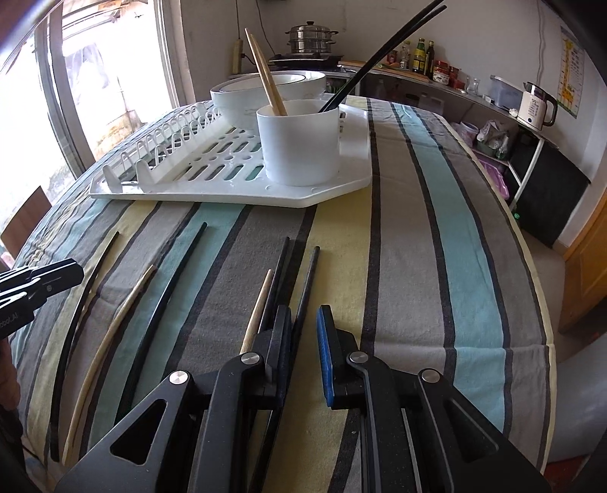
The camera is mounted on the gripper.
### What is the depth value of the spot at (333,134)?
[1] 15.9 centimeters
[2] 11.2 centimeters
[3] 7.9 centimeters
[1]

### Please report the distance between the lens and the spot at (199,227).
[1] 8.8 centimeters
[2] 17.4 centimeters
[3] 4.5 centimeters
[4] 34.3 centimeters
[2]

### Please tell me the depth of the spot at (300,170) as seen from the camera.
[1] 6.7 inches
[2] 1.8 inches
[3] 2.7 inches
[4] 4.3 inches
[1]

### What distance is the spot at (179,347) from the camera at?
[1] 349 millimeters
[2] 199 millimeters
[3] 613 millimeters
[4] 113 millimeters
[4]

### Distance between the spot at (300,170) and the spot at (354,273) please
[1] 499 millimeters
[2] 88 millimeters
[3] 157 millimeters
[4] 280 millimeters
[2]

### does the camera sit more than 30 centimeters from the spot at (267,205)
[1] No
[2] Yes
[1]

